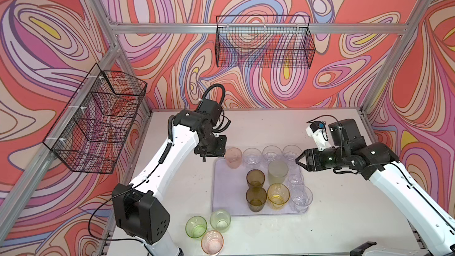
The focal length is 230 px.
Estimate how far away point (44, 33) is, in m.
0.632
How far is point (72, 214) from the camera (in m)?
0.730
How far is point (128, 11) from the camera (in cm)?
87.2
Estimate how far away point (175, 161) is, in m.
0.509
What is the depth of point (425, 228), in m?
0.434
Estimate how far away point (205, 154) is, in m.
0.727
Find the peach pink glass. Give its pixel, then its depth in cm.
(233, 156), 100.6 cm
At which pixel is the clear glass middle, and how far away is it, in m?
(252, 157), 0.993 m
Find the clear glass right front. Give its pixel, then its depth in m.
(301, 197), 0.915 m
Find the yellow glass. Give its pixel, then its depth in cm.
(278, 194), 90.6 cm
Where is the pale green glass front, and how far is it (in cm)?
(278, 169), 87.5 cm
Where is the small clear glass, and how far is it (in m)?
(295, 179), 0.931 m
